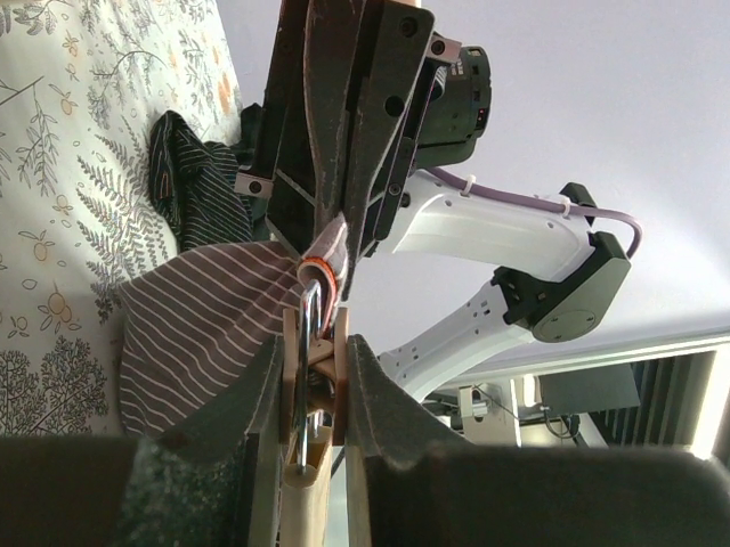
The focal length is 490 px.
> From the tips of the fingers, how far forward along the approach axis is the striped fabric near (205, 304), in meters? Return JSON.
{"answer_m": 0.061}
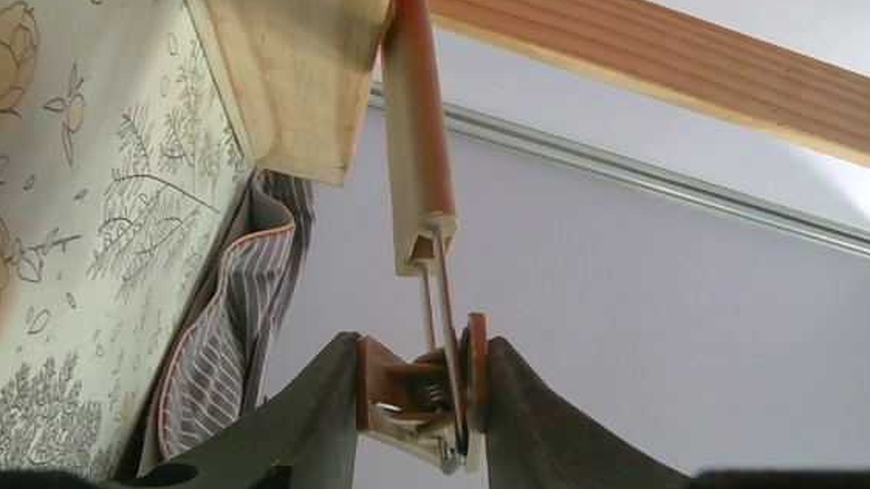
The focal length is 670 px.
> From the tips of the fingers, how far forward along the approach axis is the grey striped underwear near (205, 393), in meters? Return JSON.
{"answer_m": 0.075}
